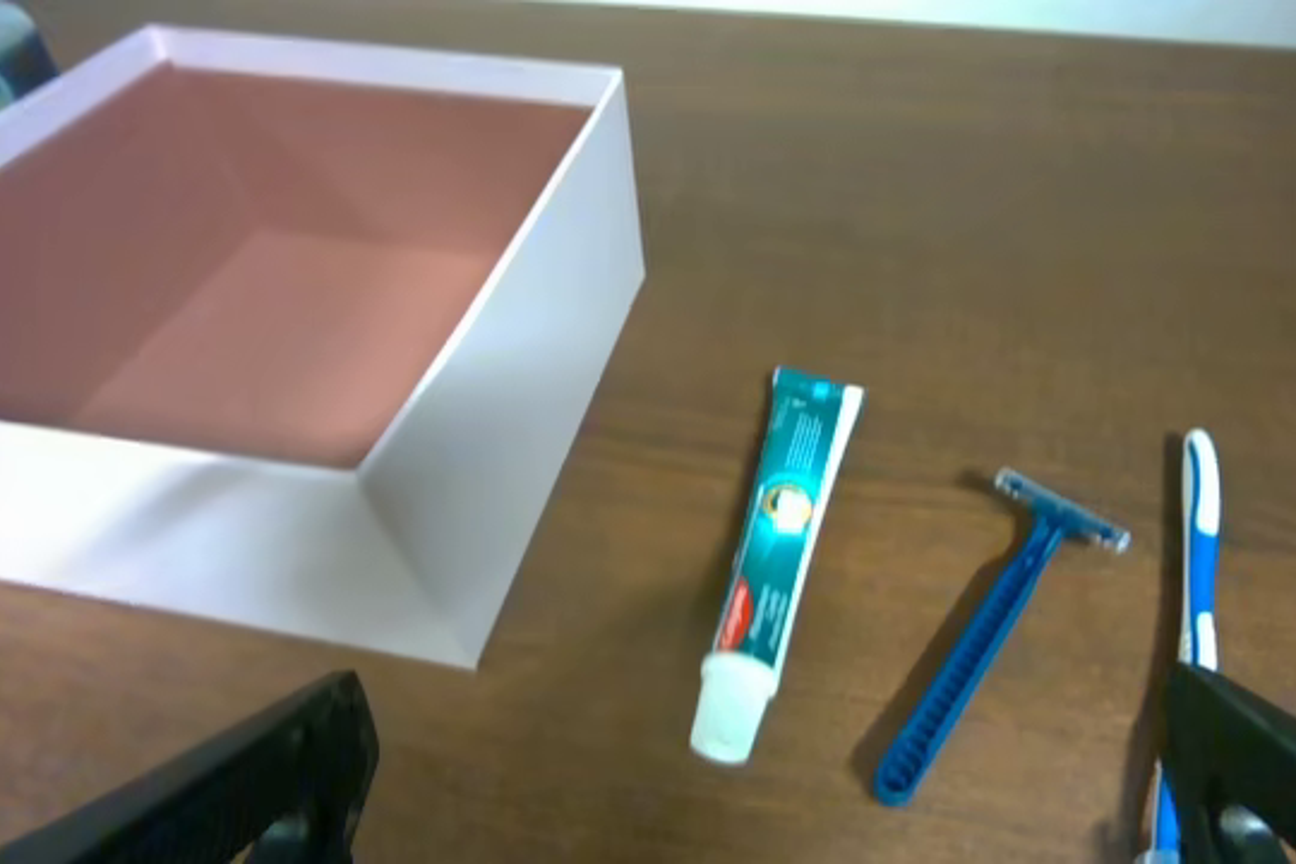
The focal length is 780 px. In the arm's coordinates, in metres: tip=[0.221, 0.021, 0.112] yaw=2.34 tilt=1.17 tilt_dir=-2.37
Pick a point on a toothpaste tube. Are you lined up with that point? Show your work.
Toothpaste tube: at (814, 411)
Spot straight below the gripper: below the picture
Gap right in the picture ≈ 0.024 m
Gap up in the picture ≈ 0.157 m
Picture right, in the arm's axes = (cos(yaw), sin(yaw)) = (cos(2.34), sin(2.34)) = (-0.696, 0.718)
Picture up, in the arm's axes = (-sin(yaw), cos(yaw)) = (-0.718, -0.696)
Move = gap right × picture right + gap up × picture up = 0.024 × (-0.696, 0.718) + 0.157 × (-0.718, -0.696) = (-0.129, -0.092) m
New position = tip + move = (0.221, 0.021) + (-0.129, -0.092) = (0.092, -0.071) m
Distance to move = √((-0.129)² + (-0.092)²) = 0.158 m
Lined up (within 0.02 m)? 0.158 ≥ 0.02, so no
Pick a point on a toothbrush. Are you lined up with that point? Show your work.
Toothbrush: at (1198, 476)
Spot straight below the gripper: below the picture
Gap right in the picture ≈ 0.153 m
Gap up in the picture ≈ 0.130 m
Picture right, in the arm's axes = (cos(yaw), sin(yaw)) = (cos(2.34), sin(2.34)) = (-0.696, 0.718)
Picture up, in the arm's axes = (-sin(yaw), cos(yaw)) = (-0.718, -0.696)
Move = gap right × picture right + gap up × picture up = 0.153 × (-0.696, 0.718) + 0.130 × (-0.718, -0.696) = (-0.200, 0.019) m
New position = tip + move = (0.221, 0.021) + (-0.200, 0.019) = (0.021, 0.040) m
Distance to move = √((-0.200)² + 0.019²) = 0.201 m
Lined up (within 0.02 m)? 0.201 ≥ 0.02, so no
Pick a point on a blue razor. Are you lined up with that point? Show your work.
Blue razor: at (1066, 519)
Spot straight below the gripper: below the picture
Gap right in the picture ≈ 0.104 m
Gap up in the picture ≈ 0.112 m
Picture right, in the arm's axes = (cos(yaw), sin(yaw)) = (cos(2.34), sin(2.34)) = (-0.696, 0.718)
Picture up, in the arm's axes = (-sin(yaw), cos(yaw)) = (-0.718, -0.696)
Move = gap right × picture right + gap up × picture up = 0.104 × (-0.696, 0.718) + 0.112 × (-0.718, -0.696) = (-0.153, -0.003) m
New position = tip + move = (0.221, 0.021) + (-0.153, -0.003) = (0.068, 0.018) m
Distance to move = √((-0.153)² + (-0.003)²) = 0.153 m
Lined up (within 0.02 m)? 0.153 ≥ 0.02, so no
